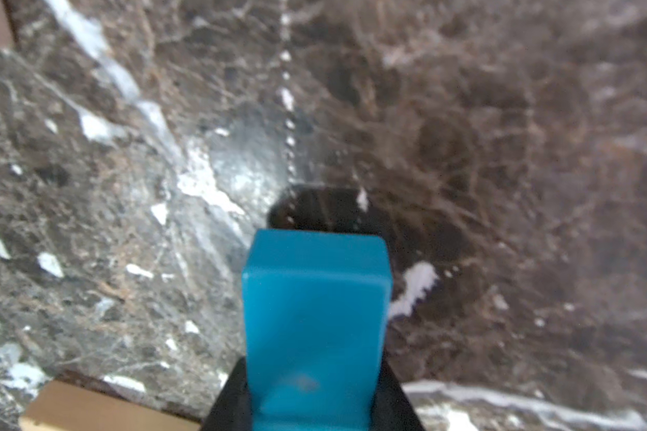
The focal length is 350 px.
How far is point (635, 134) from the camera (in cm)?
6.3
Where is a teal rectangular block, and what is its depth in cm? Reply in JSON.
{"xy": [317, 278], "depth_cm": 6.8}
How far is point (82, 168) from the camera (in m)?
0.089
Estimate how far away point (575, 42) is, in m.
0.059
